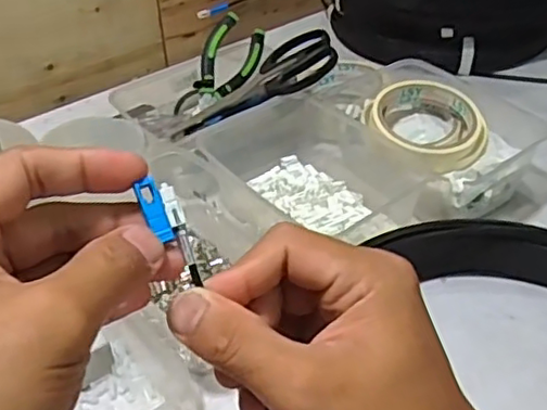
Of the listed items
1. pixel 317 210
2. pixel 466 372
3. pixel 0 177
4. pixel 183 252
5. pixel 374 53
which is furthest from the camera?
pixel 374 53

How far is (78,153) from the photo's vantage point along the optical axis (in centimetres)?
24.4

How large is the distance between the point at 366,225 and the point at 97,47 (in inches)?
20.06

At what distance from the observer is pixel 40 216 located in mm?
250

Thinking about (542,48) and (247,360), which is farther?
(542,48)

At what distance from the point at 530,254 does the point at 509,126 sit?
130 mm

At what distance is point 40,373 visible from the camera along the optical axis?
187mm

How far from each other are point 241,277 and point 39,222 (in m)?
0.08

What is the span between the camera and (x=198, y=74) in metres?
0.67

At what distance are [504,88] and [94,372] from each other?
1.637ft

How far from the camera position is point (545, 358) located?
0.46 meters

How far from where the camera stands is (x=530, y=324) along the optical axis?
18.94 inches

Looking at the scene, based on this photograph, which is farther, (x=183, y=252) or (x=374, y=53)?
(x=374, y=53)

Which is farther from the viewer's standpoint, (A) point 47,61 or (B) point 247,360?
(A) point 47,61

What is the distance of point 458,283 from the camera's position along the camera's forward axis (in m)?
0.52

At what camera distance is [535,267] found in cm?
49.2

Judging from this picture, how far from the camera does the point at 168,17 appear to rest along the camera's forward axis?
0.93 m

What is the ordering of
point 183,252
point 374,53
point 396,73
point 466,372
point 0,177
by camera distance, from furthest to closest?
point 374,53 → point 396,73 → point 466,372 → point 183,252 → point 0,177

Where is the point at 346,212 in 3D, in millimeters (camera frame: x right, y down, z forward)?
(61, 6, 564)

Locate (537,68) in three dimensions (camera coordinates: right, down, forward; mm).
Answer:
(301, -155, 768)

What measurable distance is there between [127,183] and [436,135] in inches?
15.46

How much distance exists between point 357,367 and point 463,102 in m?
0.40

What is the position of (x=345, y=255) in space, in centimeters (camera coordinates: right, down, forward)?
(2.7, 1.9, 25.8)
